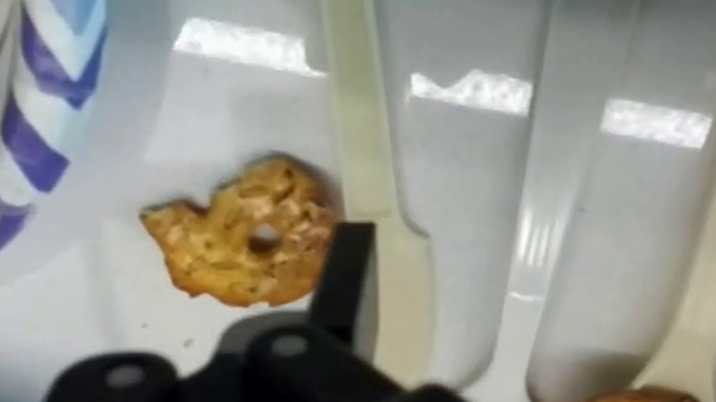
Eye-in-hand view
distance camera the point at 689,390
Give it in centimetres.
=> Seen from the camera, the point at 689,390 lies at a depth of 21 cm.
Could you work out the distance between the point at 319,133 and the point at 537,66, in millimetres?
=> As the crow flies, the point at 319,133 to the point at 537,66 is 47 mm.
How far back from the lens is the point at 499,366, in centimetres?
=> The point at 499,366 sits 21 cm from the camera.
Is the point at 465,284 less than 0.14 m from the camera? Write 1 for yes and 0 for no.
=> 0
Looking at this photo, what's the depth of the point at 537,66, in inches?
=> The point at 537,66 is at a depth of 7 in.
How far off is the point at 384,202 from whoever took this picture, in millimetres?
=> The depth of the point at 384,202 is 196 mm.
